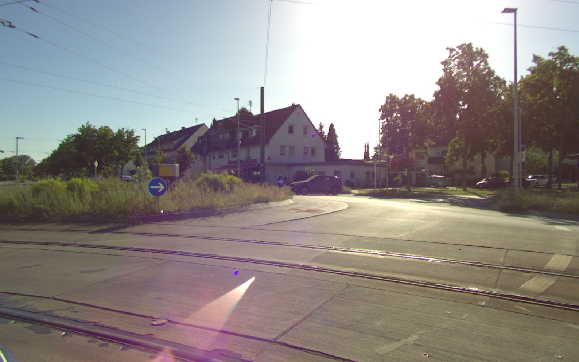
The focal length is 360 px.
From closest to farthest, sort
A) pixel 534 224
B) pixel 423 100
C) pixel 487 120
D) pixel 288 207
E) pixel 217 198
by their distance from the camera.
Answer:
1. pixel 534 224
2. pixel 217 198
3. pixel 288 207
4. pixel 487 120
5. pixel 423 100

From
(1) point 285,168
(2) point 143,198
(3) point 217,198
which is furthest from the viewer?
(1) point 285,168

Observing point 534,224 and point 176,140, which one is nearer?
point 534,224

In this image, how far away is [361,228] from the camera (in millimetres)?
8944

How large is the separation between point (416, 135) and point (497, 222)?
32.9m

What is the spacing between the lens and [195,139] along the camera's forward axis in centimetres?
7281

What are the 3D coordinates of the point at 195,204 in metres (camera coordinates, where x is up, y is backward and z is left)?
(-0.74, -12.00, 3.11)

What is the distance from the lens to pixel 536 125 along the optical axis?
1363 inches

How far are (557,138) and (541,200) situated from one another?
2616 centimetres

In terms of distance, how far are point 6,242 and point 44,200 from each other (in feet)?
16.1

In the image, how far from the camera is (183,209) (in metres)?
11.6

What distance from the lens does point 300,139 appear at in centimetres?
4865

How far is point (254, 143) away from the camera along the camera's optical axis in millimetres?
47003

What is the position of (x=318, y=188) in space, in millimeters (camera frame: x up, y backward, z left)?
(-571, -29795, -2364)

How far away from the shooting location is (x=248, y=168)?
49.4 metres

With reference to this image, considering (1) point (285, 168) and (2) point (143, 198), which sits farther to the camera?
(1) point (285, 168)

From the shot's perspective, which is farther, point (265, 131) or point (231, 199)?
point (265, 131)

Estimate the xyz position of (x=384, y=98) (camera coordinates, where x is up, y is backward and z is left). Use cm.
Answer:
(970, -4408, -1162)

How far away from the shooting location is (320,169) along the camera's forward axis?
45.2m

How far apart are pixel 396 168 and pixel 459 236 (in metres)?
57.3

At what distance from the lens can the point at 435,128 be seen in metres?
33.3

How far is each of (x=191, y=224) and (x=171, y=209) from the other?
1.63 meters

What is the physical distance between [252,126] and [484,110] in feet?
93.0
